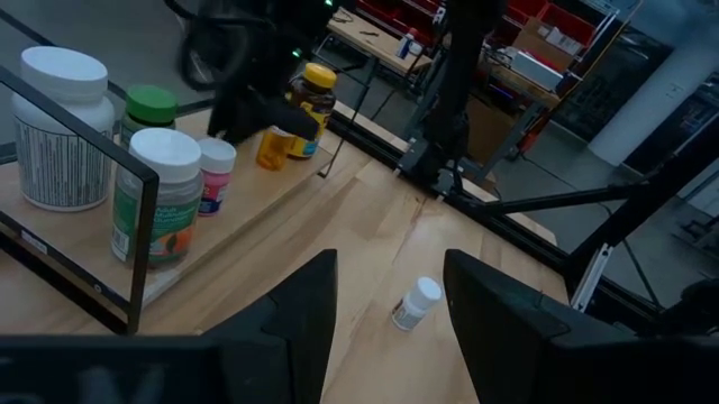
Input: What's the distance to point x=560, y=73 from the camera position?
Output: Maybe 2.334 m.
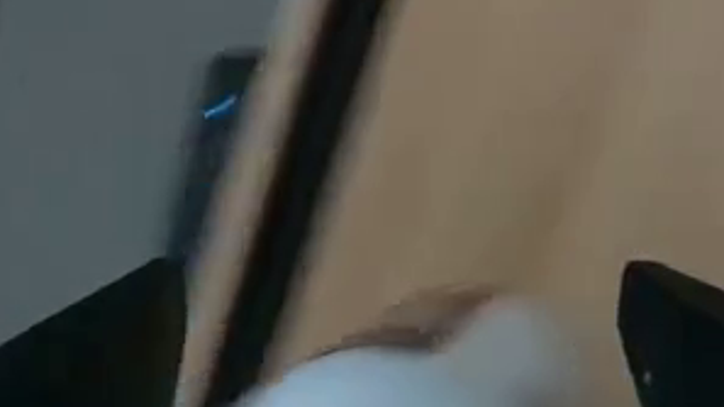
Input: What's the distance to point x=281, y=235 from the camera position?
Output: Maybe 0.264 m.
